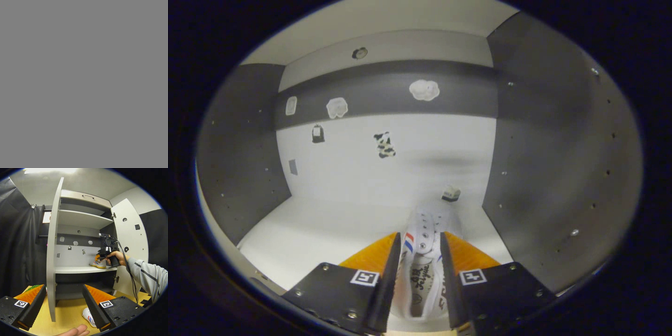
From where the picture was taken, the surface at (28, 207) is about 73 centimetres away.
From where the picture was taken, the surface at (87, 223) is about 66 centimetres away.
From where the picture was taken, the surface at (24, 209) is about 62 centimetres away.
